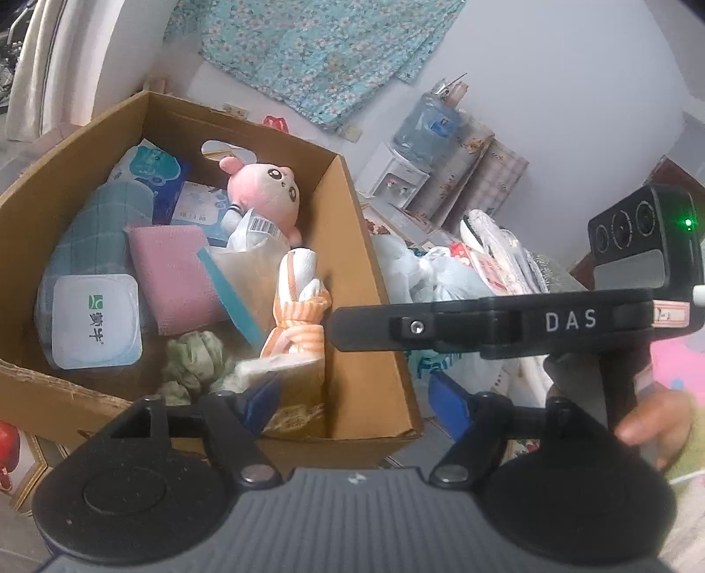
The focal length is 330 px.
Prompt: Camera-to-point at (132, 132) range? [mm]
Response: 295 millimetres

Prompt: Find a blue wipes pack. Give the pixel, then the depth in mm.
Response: (152, 174), 300 millimetres

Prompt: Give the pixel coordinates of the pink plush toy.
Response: (265, 189)

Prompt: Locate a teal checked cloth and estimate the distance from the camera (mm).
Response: (95, 225), 211 millimetres

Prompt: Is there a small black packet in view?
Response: no

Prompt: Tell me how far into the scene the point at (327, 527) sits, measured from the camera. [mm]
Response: 46 millimetres

